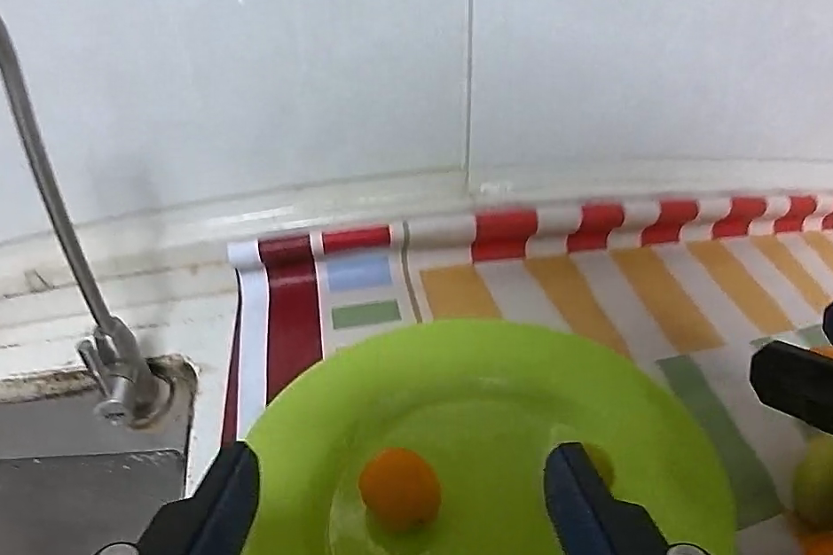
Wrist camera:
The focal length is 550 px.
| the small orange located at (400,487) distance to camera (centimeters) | 21 |
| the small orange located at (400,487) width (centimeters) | 3 |
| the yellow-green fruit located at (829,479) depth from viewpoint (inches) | 7 |
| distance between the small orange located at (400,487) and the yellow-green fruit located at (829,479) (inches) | 8 |
